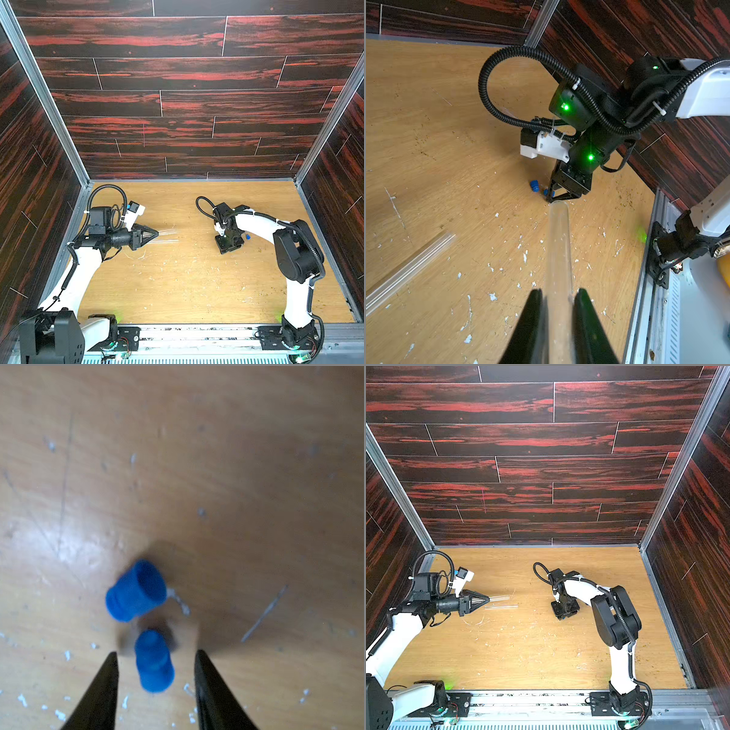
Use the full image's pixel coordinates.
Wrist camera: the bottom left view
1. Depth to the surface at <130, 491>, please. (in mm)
About 63 mm from the camera.
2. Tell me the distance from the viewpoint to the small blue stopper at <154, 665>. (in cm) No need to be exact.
8 cm or so.
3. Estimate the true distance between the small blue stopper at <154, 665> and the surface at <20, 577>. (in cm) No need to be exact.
They're about 6 cm apart.
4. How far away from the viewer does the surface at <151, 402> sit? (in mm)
Approximately 54 mm.
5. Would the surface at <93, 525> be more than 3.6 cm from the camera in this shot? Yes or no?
yes
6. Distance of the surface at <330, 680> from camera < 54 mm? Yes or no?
no
